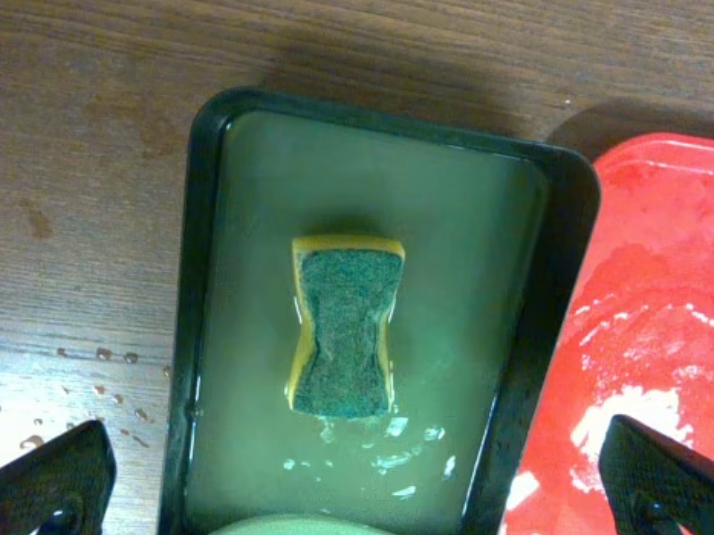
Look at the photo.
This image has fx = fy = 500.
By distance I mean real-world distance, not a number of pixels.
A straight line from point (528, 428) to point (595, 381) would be 65 mm long.
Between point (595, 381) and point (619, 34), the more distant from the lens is point (595, 381).
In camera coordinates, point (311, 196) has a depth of 258 mm.
